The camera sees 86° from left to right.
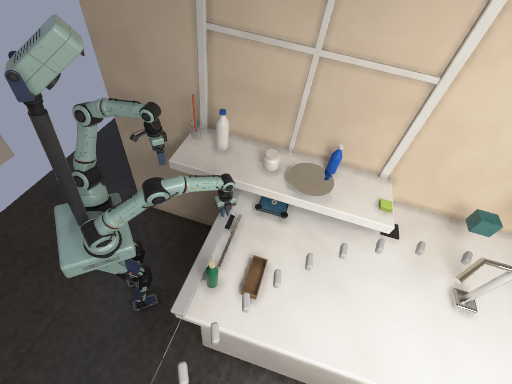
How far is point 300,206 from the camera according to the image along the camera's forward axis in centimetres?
141.1

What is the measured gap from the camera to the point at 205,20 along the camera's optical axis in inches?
48.63

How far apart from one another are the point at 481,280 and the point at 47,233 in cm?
296.4

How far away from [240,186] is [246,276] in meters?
0.463

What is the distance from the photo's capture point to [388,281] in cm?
131.2

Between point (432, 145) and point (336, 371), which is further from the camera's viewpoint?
point (432, 145)

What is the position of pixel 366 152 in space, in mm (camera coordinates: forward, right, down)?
(1492, 602, -215)

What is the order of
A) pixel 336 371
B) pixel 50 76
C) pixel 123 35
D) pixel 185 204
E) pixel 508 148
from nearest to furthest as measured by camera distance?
pixel 50 76 → pixel 336 371 → pixel 508 148 → pixel 123 35 → pixel 185 204

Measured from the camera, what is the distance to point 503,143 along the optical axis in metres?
1.258

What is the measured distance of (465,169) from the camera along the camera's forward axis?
1.399 meters

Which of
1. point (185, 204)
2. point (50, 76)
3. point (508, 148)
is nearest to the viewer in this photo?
point (50, 76)

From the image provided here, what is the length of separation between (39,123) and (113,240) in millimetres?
544

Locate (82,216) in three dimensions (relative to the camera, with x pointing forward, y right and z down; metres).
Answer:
(1.229, -0.779, 0.110)

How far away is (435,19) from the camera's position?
1.017 m

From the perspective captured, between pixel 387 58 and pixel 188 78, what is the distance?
38.49 inches

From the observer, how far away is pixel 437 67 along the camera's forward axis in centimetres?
112.2

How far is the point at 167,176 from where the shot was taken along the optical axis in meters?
2.141

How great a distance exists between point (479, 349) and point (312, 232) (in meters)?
0.837

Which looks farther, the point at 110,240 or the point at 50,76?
the point at 110,240

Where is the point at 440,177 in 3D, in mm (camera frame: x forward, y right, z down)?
(1472, 991, -78)

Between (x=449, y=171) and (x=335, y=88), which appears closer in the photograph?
(x=335, y=88)

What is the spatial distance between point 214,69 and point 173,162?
1.721 ft

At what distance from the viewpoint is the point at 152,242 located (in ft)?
7.523
